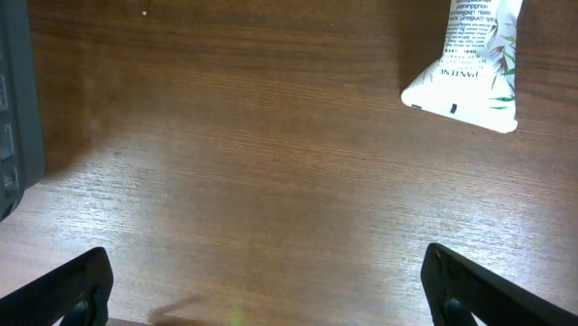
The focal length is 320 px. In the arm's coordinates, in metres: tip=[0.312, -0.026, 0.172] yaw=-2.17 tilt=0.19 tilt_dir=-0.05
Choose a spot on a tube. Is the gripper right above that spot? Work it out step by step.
Tube: pixel (463, 89)
Spot straight below the gripper: (289, 128)
Error right in the image ≈ 0.115 m
Error up in the image ≈ 0.041 m
Image right, in the arm's axes = (cos(yaw), sin(yaw)) = (cos(-2.17), sin(-2.17)) = (-0.564, -0.826)
Image up, in the arm's axes = (-sin(yaw), cos(yaw)) = (0.826, -0.564)
Move = error right × image right + error up × image up = 0.115 × (-0.564, -0.826) + 0.041 × (0.826, -0.564) = (-0.031, -0.118) m
Target = tip + move = (0.312, -0.026) + (-0.031, -0.118) = (0.281, -0.144) m
Length of the move = √((-0.031)² + (-0.118)²) = 0.122 m
Lined up (within 0.02 m)? 0.122 ≥ 0.02, so no
